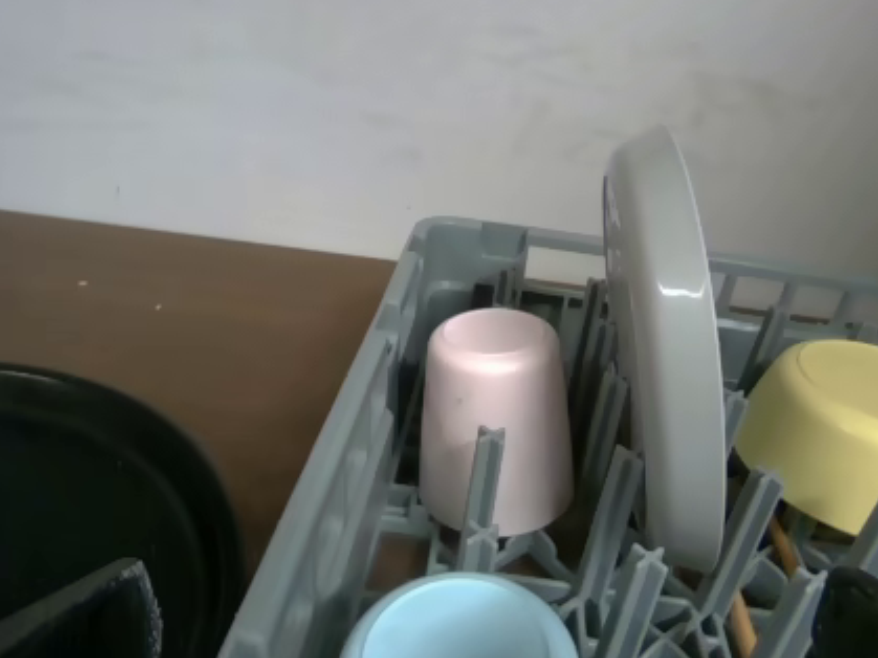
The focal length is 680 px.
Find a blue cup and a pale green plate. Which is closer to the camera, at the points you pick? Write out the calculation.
Blue cup: at (449, 656), depth ≈ 15.9 cm
Pale green plate: at (669, 353), depth ≈ 20.6 cm
Comparison: 15.9 < 20.6
Closer: blue cup
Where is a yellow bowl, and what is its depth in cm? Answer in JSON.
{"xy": [870, 428], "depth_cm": 28.7}
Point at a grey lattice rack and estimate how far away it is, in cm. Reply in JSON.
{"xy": [336, 457], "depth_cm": 22.6}
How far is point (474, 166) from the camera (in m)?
0.58
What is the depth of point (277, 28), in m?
0.53
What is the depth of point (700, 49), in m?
0.53
